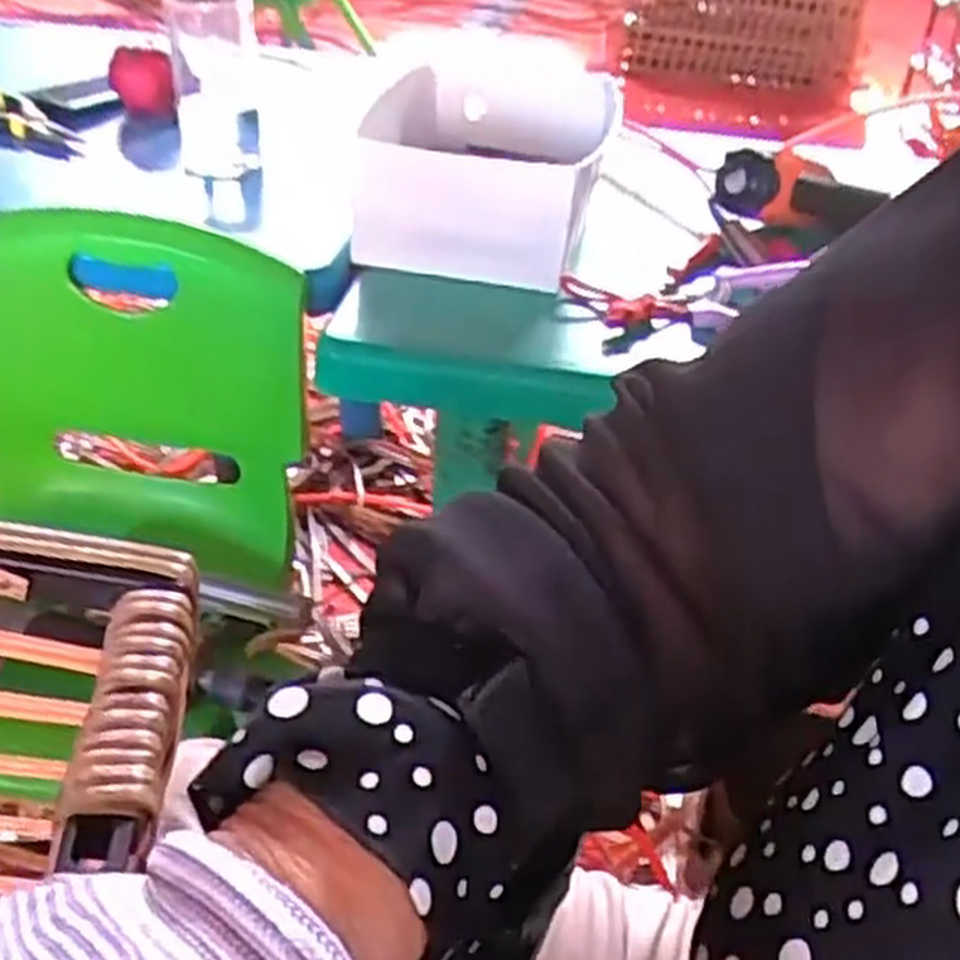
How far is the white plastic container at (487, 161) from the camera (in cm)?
85.6
